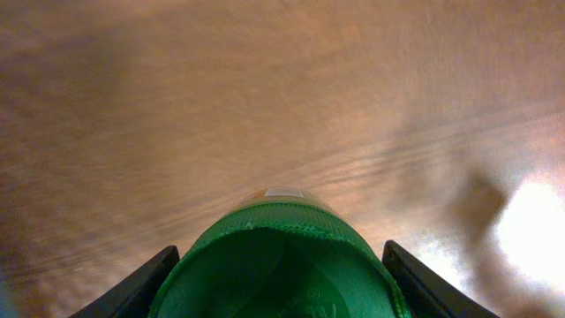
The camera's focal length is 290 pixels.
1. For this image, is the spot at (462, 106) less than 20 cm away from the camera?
No.
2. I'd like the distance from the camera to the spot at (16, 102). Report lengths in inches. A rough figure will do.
About 14 in.
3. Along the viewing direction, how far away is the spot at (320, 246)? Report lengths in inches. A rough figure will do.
About 3 in.
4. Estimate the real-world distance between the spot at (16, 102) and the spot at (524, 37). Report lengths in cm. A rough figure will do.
About 63 cm.
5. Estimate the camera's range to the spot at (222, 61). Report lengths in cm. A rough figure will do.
About 35 cm.
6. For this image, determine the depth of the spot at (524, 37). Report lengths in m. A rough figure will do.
About 0.36 m.
